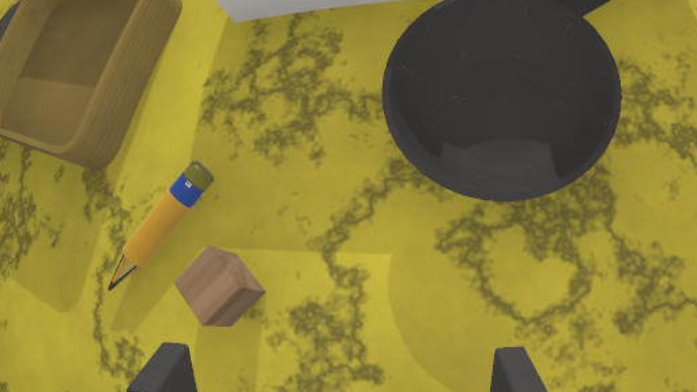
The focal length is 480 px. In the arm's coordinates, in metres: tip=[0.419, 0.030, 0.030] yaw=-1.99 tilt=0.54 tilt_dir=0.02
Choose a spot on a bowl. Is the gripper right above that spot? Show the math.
Bowl: at (501, 94)
Spot straight below the gripper: (397, 359)
Offset right in the image ≈ 0.049 m
Offset up in the image ≈ 0.114 m
Image right, in the arm's axes = (cos(yaw), sin(yaw)) = (cos(-1.99), sin(-1.99)) = (-0.407, -0.913)
Image up, in the arm's axes = (-sin(yaw), cos(yaw)) = (0.913, -0.407)
Move = offset right * image right + offset up * image up = 0.049 * (-0.407, -0.913) + 0.114 * (0.913, -0.407) = (0.084, -0.091) m
New position = tip + move = (0.419, 0.030) + (0.084, -0.091) = (0.503, -0.061) m
Distance to move = sqrt(0.084^2 + (-0.091)^2) = 0.124 m
Lined up (within 0.02 m)? 0.124 >= 0.02, so no
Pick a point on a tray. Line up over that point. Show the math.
Tray: at (71, 61)
Spot straight below the gripper: (397, 359)
Offset right in the image ≈ -0.238 m
Offset up in the image ≈ 0.187 m
Image right, in the arm's axes = (cos(yaw), sin(yaw)) = (cos(-1.99), sin(-1.99)) = (-0.407, -0.913)
Image up, in the arm's axes = (-sin(yaw), cos(yaw)) = (0.913, -0.407)
Move = offset right * image right + offset up * image up = -0.238 * (-0.407, -0.913) + 0.187 * (0.913, -0.407) = (0.268, 0.141) m
New position = tip + move = (0.419, 0.030) + (0.268, 0.141) = (0.687, 0.171) m
Distance to move = sqrt(0.268^2 + 0.141^2) = 0.303 m
Lined up before the move (within 0.02 m)? 0.303 >= 0.02, so no
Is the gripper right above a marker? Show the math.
Marker: at (162, 221)
Spot straight below the gripper: (397, 359)
Offset right in the image ≈ -0.115 m
Offset up in the image ≈ 0.062 m
Image right, in the arm's axes = (cos(yaw), sin(yaw)) = (cos(-1.99), sin(-1.99)) = (-0.407, -0.913)
Image up, in the arm's axes = (-sin(yaw), cos(yaw)) = (0.913, -0.407)
Move = offset right * image right + offset up * image up = -0.115 * (-0.407, -0.913) + 0.062 * (0.913, -0.407) = (0.103, 0.080) m
New position = tip + move = (0.419, 0.030) + (0.103, 0.080) = (0.522, 0.110) m
Distance to move = sqrt(0.103^2 + 0.080^2) = 0.130 m
Lined up (within 0.02 m)? 0.130 >= 0.02, so no
